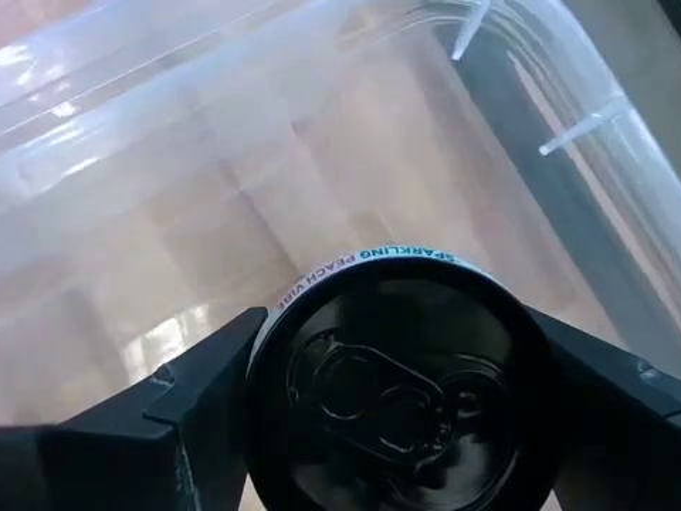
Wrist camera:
[INFO] larger camera distance the spot at pixel column 199, row 200 or the spot at pixel column 417, row 413: spot at pixel column 199, row 200
[INFO] sensor-to-spot at pixel column 48, row 179 distance (centimetres): 23.8
[INFO] estimated 3D distance, the spot at pixel column 199, row 200 to the spot at pixel column 74, row 317 (centimetres): 8.4
